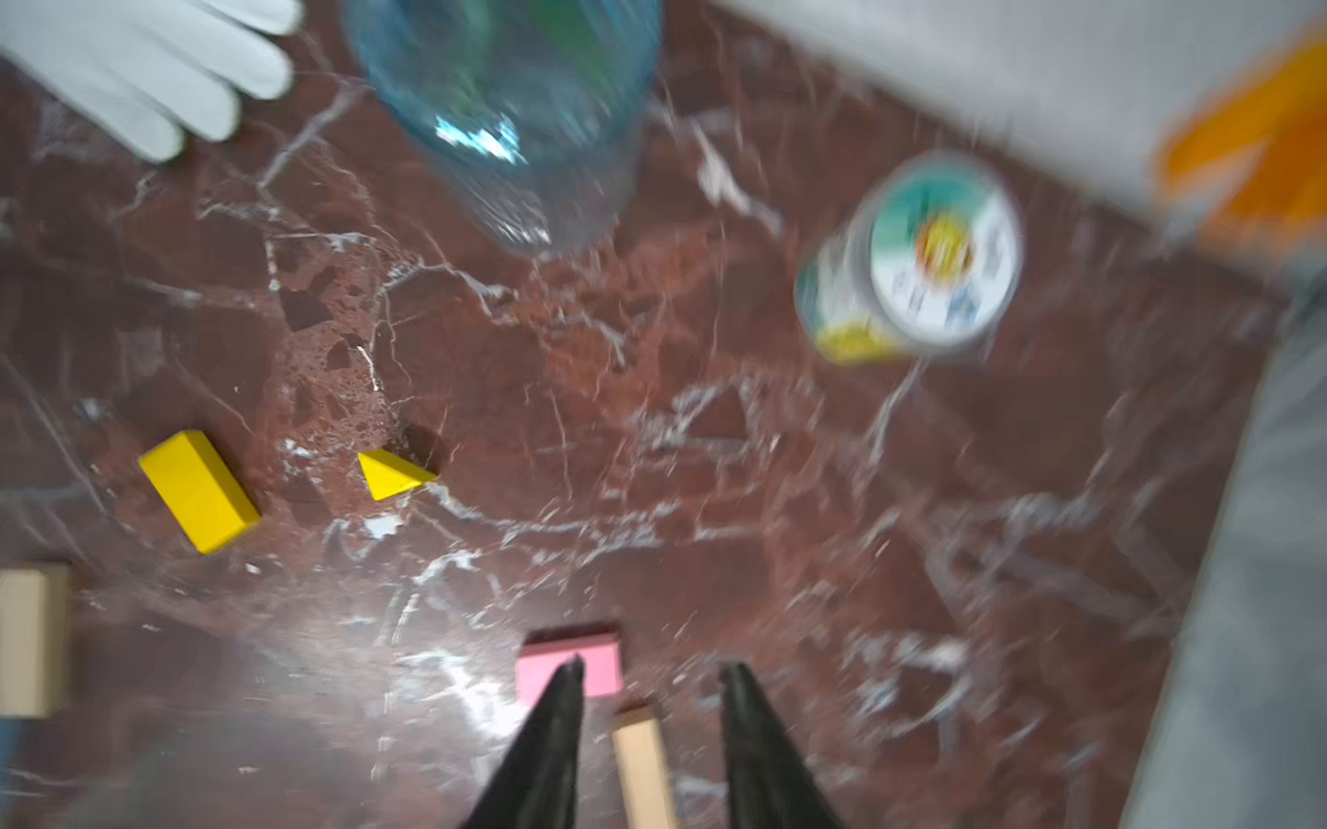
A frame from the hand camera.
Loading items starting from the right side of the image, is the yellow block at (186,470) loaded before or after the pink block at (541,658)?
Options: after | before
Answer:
after
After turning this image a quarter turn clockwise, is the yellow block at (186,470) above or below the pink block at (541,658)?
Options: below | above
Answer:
above
